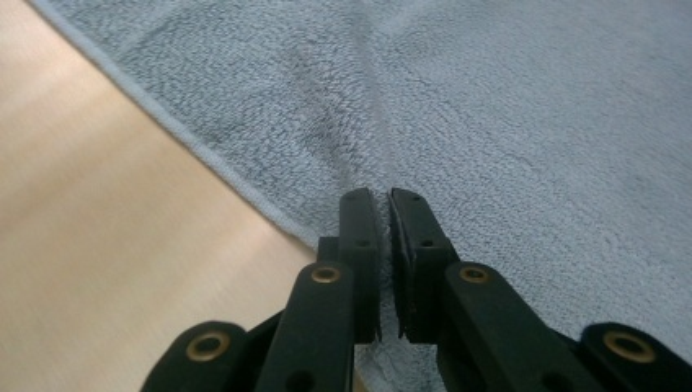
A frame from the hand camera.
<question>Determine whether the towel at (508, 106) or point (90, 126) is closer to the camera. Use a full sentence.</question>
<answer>Comparing how far the towel at (508, 106) and point (90, 126) are from the camera, the nearer is point (90, 126).</answer>
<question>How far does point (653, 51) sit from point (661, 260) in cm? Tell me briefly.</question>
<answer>Going straight from point (661, 260) to point (653, 51) covers 14.8 cm.</answer>
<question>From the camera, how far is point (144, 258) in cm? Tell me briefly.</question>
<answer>The distance between the lens and point (144, 258) is 12.2 cm.</answer>
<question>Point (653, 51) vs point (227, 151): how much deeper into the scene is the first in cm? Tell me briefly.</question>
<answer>Relative to point (227, 151), point (653, 51) is further back by 8.9 cm.</answer>
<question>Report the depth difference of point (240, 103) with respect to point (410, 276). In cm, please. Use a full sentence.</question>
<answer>Along the optical axis, point (240, 103) is offset behind point (410, 276) by 6.6 cm.</answer>
